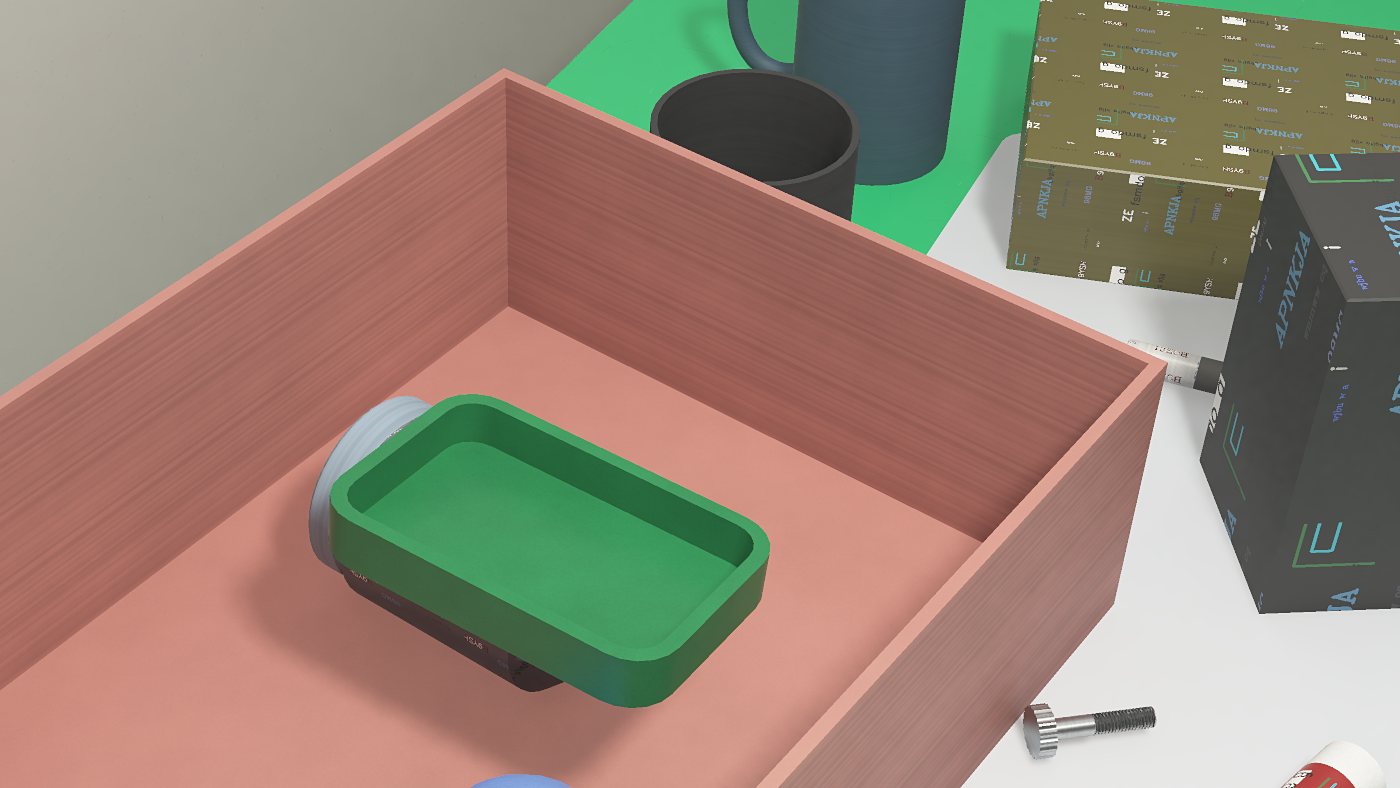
<question>how far apart the tray at x=550, y=548 and the bolt at x=1077, y=726
Round it.</question>
<answer>20 cm</answer>
<question>how far apart the spot at x=433, y=390 and the spot at x=1069, y=316
Round it.</question>
<answer>28 cm</answer>
<question>how far apart the spot at x=559, y=688 and the spot at x=1372, y=58
Round it.</question>
<answer>52 cm</answer>
<question>how far apart the spot at x=1055, y=492 and the spot at x=559, y=26
Round it.</question>
<answer>98 cm</answer>
<question>Find the distance between the spot at x=221, y=190 and the camera. Round it.</question>
<answer>133 cm</answer>
<question>Work out which of the spot at x=559, y=26 and the bolt at x=1077, y=726 is closer to the camera.</question>
<answer>the bolt at x=1077, y=726</answer>
